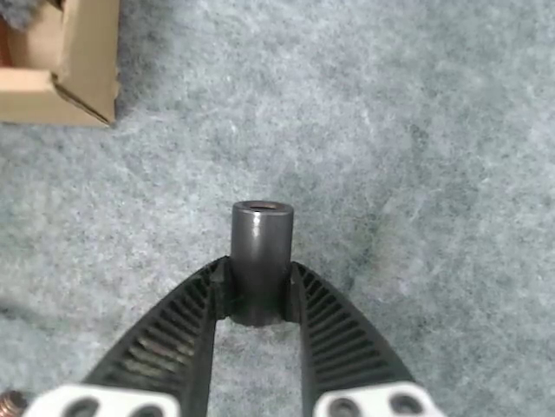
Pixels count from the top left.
Estimate the distance from the camera to pixel (506,378). Measure in centimetres. Reply in plain English. The z-distance from the camera to pixel (506,378) is 14.0 cm.
Which one is farther, camera-wise: pixel (510,182) or the smooth black tube sleeve near (261,244)? Reply in plain English. Between pixel (510,182) and the smooth black tube sleeve near (261,244), the greater distance from the camera belongs to pixel (510,182).
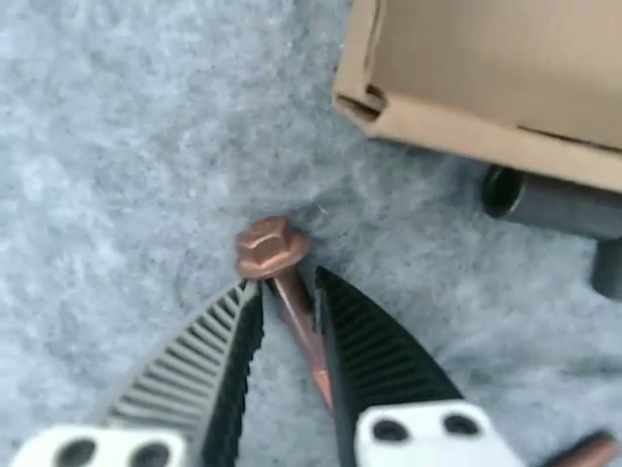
Estimate the distance from the camera to the copper bolt near (270,249). Measure in centimetres. Reply in plain English. The z-distance from the camera to the copper bolt near (270,249) is 11.2 cm.
Which one is farther, camera-wise: pixel (452,306) or pixel (531,32)? Reply in plain English. Between pixel (452,306) and pixel (531,32), the greater distance from the camera belongs to pixel (452,306).
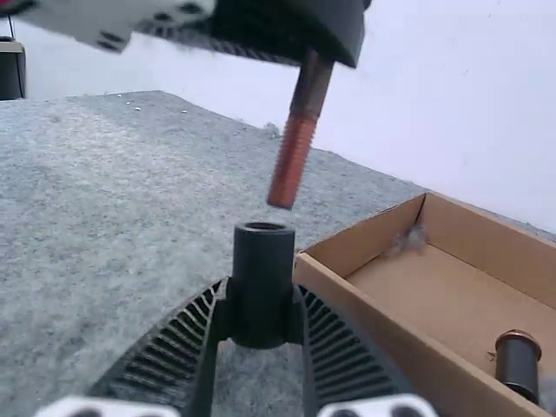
Estimate the distance from the camera to the black sleeve near (263,269). Measure in centimetres. Reply in plain English. The z-distance from the camera to the black sleeve near (263,269) is 11.6 cm.
Which one is farther, camera-wise: pixel (3,353) or pixel (296,28)? Reply in plain English. Between pixel (3,353) and pixel (296,28), the greater distance from the camera belongs to pixel (3,353).
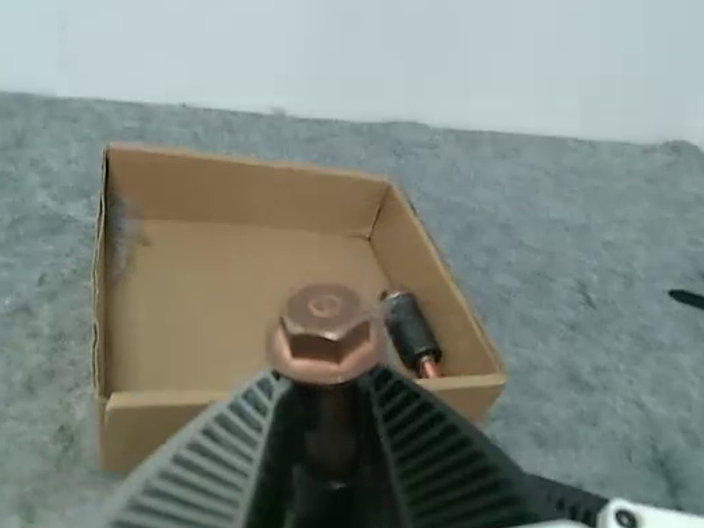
Estimate the distance from the camera to the copper bolt near (326,333). Measure in centimetres. Reply in plain English. The z-distance from the camera to the copper bolt near (326,333) is 10.9 cm.
Which one is farther, camera-wise: pixel (402,0) or pixel (396,433)? Reply in plain English. Between pixel (402,0) and pixel (396,433), the greater distance from the camera belongs to pixel (402,0).
